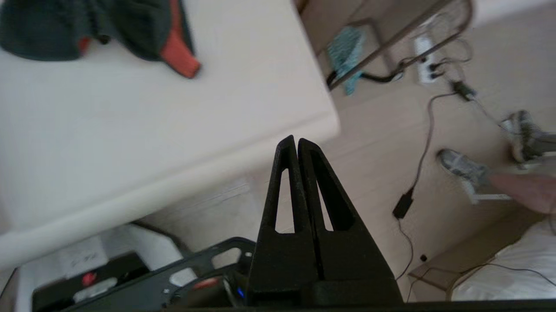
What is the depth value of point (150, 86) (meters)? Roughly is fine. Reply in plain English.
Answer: I'd say 0.3 m.
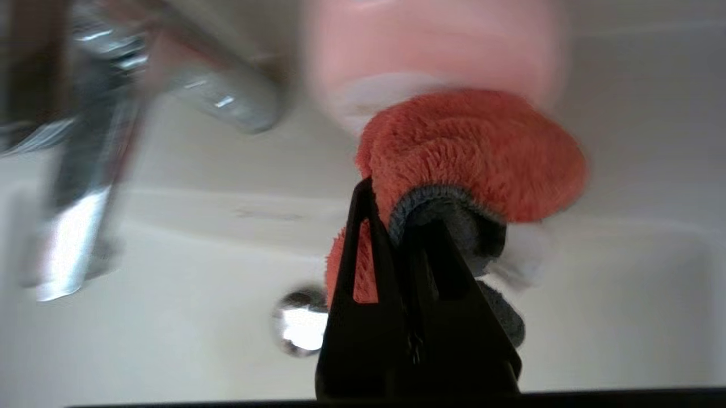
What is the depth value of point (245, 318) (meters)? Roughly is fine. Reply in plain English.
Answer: I'd say 0.4 m.
